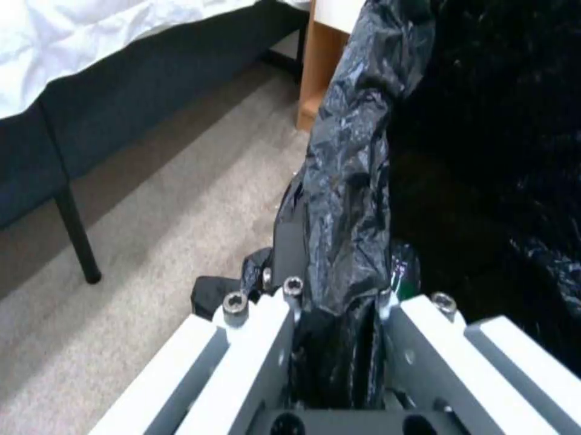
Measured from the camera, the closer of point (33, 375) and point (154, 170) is point (33, 375).
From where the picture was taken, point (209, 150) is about 90 centimetres away.
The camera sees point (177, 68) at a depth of 59 centimetres.
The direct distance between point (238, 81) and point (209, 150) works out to 39 centimetres.
